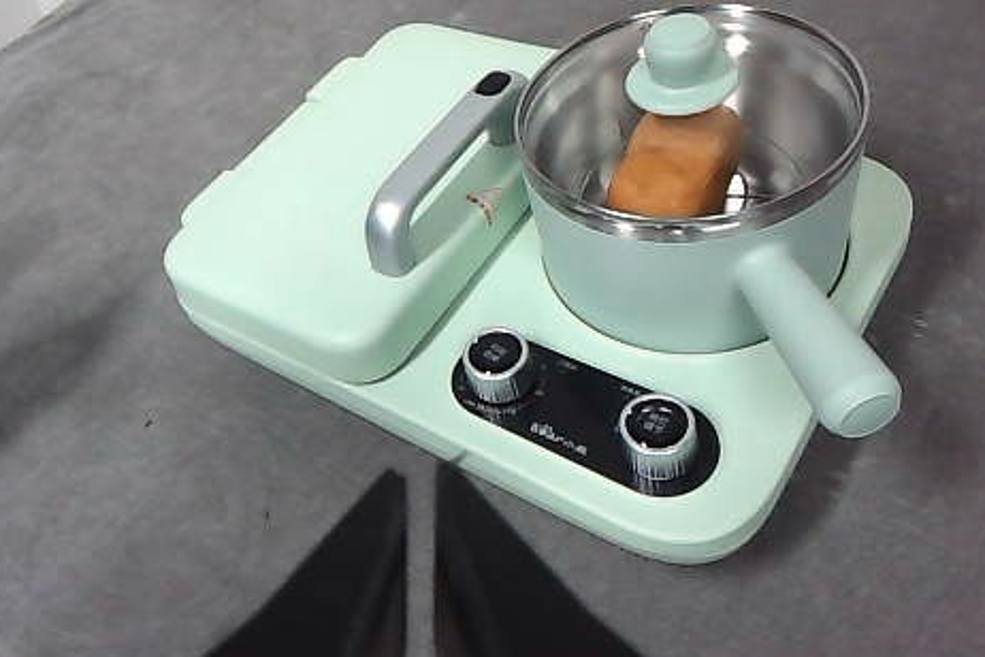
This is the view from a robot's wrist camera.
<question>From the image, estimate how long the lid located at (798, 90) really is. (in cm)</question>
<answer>15.7 cm</answer>
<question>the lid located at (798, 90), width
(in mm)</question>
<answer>103 mm</answer>
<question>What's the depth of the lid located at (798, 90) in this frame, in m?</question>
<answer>0.459 m</answer>
